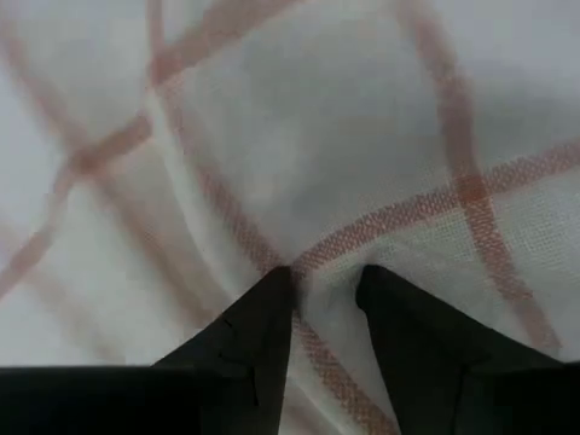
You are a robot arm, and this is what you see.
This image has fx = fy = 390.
Estimate depth: the surface at column 399, row 121.
Answer:
Roughly 94 mm.
Between the surface at column 7, row 330 and the surface at column 377, row 341, what's the distance?
Answer:
My estimate is 122 mm.
What's the length of the vector from the surface at column 106, row 108 to the surface at column 440, row 61?
Answer:
About 86 mm, straight-line.
i need the depth for the surface at column 440, row 61
Answer:
Estimated at 88 mm.
